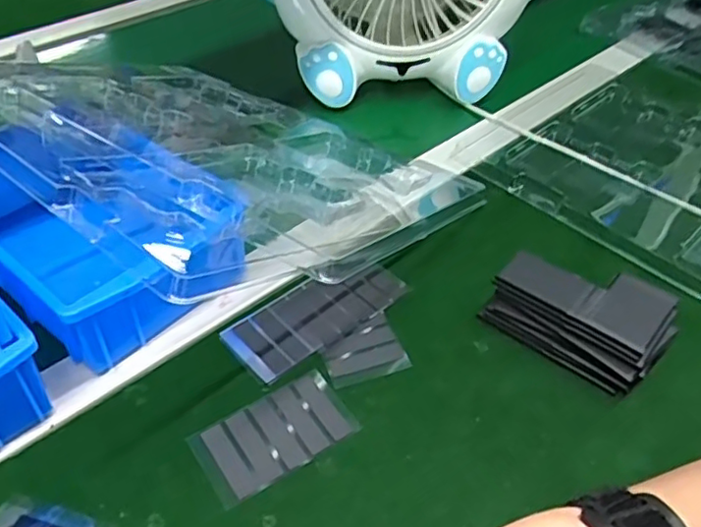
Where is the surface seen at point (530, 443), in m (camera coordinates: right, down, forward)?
(0.102, 0.102, 0.359)

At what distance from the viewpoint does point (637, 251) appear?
18.96 inches

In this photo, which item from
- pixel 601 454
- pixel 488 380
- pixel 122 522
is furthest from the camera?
pixel 488 380

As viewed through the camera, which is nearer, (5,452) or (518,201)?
(5,452)

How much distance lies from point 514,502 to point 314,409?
0.395ft

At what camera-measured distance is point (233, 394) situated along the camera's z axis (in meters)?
0.379

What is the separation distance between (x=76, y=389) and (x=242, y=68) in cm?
46.1

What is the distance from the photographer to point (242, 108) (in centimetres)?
58.4

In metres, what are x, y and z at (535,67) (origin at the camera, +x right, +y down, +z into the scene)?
(0.314, -0.332, 1.077)

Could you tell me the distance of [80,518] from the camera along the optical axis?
0.321m

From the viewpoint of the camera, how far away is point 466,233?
1.642 ft

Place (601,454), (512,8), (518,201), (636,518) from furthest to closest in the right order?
1. (512,8)
2. (518,201)
3. (601,454)
4. (636,518)

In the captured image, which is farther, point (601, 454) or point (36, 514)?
point (601, 454)

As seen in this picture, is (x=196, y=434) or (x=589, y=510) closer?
(x=589, y=510)

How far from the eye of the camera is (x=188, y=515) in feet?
1.059

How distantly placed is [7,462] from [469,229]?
0.350 meters

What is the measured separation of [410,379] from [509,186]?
0.740ft

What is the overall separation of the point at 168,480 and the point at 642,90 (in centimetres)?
62.5

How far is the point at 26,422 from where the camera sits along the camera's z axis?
346 mm

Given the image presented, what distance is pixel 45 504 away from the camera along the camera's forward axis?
1.073ft

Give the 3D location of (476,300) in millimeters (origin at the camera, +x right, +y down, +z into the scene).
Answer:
(88, 26, 445)

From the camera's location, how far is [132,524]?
320mm

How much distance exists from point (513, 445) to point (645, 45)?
64.7cm
